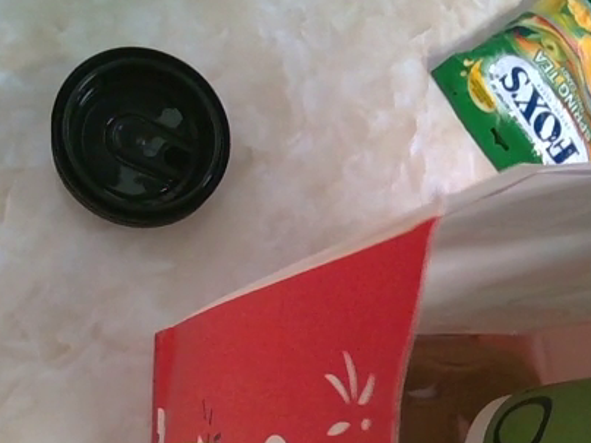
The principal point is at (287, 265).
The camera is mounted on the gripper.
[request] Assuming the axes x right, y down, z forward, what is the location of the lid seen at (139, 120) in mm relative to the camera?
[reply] (-79, -77, 308)
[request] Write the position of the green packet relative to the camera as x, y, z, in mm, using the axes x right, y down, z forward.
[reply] (184, -120, 394)
